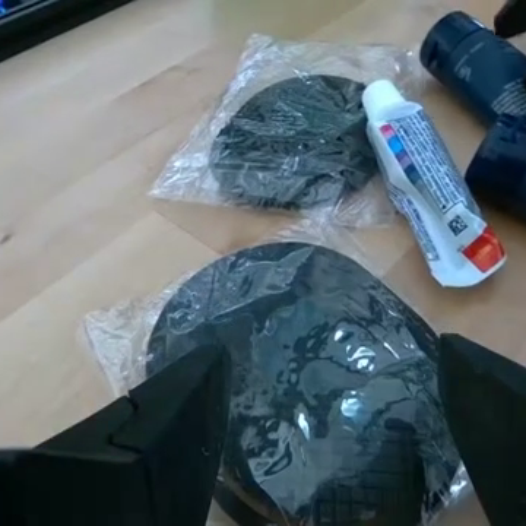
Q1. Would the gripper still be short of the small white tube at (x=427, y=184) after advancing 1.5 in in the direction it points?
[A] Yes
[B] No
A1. [A] Yes

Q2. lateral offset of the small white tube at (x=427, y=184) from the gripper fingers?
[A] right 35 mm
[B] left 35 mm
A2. [A] right 35 mm

